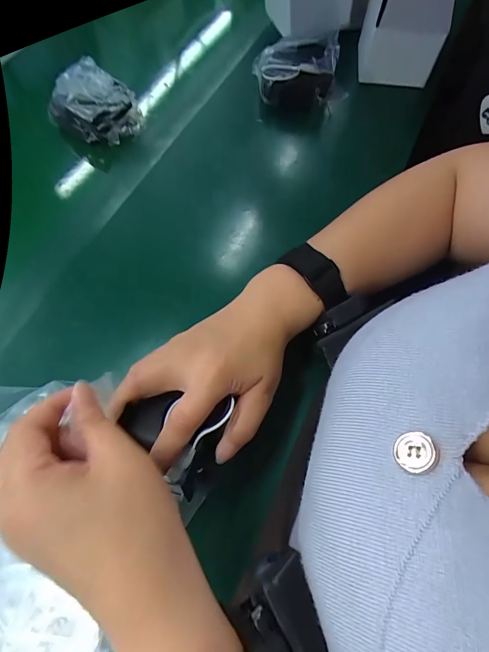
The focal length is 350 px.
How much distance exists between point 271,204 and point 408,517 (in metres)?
0.78

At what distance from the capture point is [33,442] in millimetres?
169

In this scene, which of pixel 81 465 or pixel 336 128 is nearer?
pixel 81 465

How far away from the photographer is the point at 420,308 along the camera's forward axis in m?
0.22

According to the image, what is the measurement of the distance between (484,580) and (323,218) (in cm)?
85.5

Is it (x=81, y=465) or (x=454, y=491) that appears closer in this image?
(x=454, y=491)

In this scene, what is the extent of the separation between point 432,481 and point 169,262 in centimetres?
92.9

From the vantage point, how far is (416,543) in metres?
0.14

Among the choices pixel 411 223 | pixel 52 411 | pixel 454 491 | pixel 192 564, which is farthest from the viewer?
pixel 411 223

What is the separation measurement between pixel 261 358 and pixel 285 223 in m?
0.72

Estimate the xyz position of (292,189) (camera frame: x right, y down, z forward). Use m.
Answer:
(0.107, -0.300, 0.781)

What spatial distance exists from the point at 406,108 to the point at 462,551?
0.56 m

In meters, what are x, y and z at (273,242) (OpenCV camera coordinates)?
(0.079, -0.226, 0.959)

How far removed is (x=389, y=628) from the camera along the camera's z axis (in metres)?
0.13

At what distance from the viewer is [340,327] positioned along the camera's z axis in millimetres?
262

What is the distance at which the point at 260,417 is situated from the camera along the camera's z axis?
237mm

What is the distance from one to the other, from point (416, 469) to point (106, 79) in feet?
1.57

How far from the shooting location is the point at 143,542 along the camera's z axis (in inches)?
6.10

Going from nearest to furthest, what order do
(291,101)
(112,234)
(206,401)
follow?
(206,401) → (291,101) → (112,234)

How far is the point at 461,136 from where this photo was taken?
0.46 m

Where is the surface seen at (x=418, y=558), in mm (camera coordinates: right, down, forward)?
(65, 87, 132)

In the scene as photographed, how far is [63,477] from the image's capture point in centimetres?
15.9

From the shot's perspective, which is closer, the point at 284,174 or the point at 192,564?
the point at 192,564
